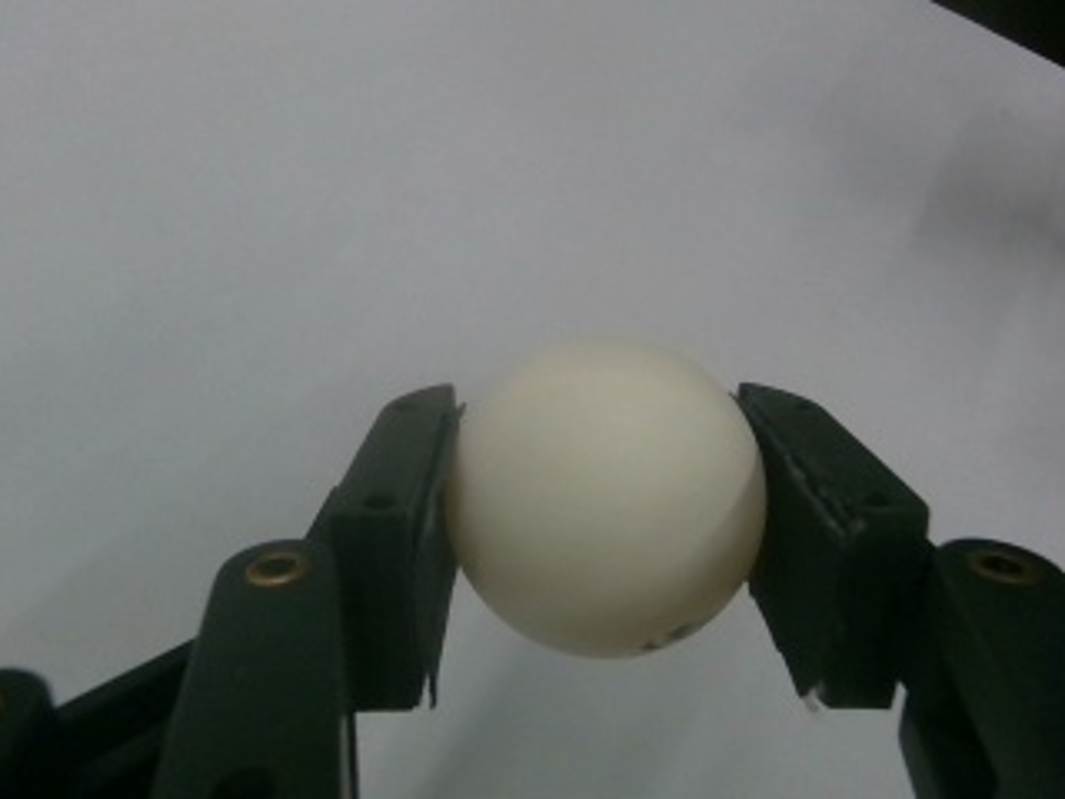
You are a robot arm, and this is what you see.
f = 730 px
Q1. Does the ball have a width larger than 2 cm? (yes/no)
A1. Yes.

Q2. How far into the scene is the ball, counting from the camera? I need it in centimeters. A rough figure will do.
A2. 7 cm.

